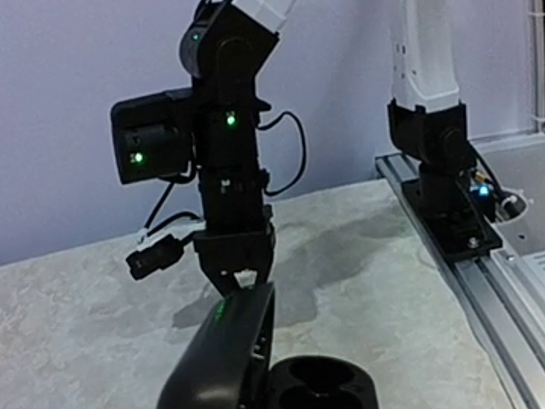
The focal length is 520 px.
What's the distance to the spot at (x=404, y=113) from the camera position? 536 mm from the camera.
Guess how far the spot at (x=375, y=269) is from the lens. About 546 mm from the camera.
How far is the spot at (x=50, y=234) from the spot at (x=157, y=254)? approx 452 mm
